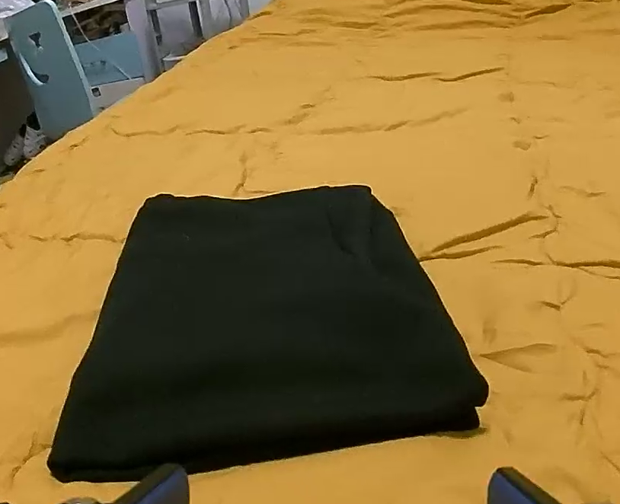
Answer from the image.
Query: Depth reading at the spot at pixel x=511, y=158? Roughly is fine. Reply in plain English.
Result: The camera depth at the spot at pixel x=511, y=158 is 711 millimeters.
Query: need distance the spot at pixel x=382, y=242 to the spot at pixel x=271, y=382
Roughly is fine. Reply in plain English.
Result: The estimated distance from the spot at pixel x=271, y=382 to the spot at pixel x=382, y=242 is 194 millimeters.
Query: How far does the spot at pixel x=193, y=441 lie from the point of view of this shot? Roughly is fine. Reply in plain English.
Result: The photo places the spot at pixel x=193, y=441 at a depth of 339 millimeters.
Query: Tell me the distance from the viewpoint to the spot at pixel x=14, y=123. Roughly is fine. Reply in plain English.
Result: The distance between the lens and the spot at pixel x=14, y=123 is 2780 millimeters.
